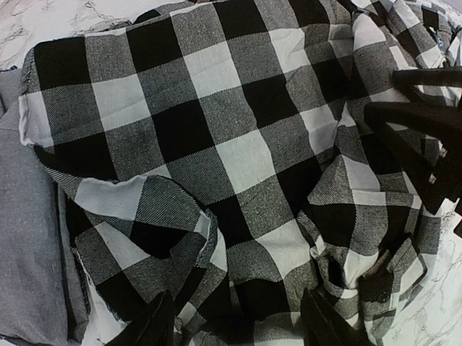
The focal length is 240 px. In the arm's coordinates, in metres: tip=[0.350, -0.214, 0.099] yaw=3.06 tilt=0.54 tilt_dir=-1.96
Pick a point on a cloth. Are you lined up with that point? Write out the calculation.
Cloth: at (215, 158)
Spot straight below the gripper: (221, 267)
Offset right in the image ≈ 0.000 m
Offset up in the image ≈ 0.075 m
Image right, in the arm's axes = (cos(yaw), sin(yaw)) = (cos(3.06), sin(3.06)) = (-0.997, 0.082)
Image up, in the arm's axes = (-sin(yaw), cos(yaw)) = (-0.082, -0.997)
Move = offset right · image right + offset up · image up = 0.000 · (-0.997, 0.082) + 0.075 · (-0.082, -0.997) = (-0.006, -0.075) m
Goal = tip + move = (0.350, -0.214) + (-0.006, -0.075) = (0.344, -0.289) m
Distance to move = √((-0.006)² + (-0.075)²) = 0.075 m
Lined up (within 0.02 m)? 0.075 ≥ 0.02, so no
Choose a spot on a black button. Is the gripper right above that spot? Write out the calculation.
Black button: at (384, 297)
Spot straight below the gripper: (221, 267)
Offset right in the image ≈ 0.130 m
Offset up in the image ≈ -0.041 m
Image right, in the arm's axes = (cos(yaw), sin(yaw)) = (cos(3.06), sin(3.06)) = (-0.997, 0.082)
Image up, in the arm's axes = (-sin(yaw), cos(yaw)) = (-0.082, -0.997)
Move = offset right · image right + offset up · image up = 0.130 · (-0.997, 0.082) + (-0.041) · (-0.082, -0.997) = (-0.126, 0.052) m
Goal = tip + move = (0.350, -0.214) + (-0.126, 0.052) = (0.224, -0.162) m
Distance to move = √((-0.126)² + 0.052²) = 0.136 m
Lined up (within 0.02 m)? 0.136 ≥ 0.02, so no
